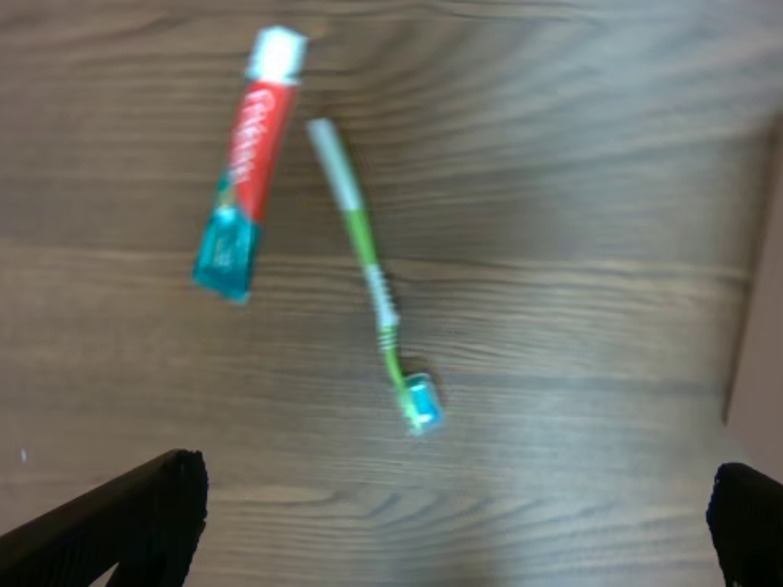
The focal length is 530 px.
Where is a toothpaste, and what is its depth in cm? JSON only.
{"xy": [222, 269], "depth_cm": 29.8}
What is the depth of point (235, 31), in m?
0.27
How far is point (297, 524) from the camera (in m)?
0.37
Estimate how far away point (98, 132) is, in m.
0.29
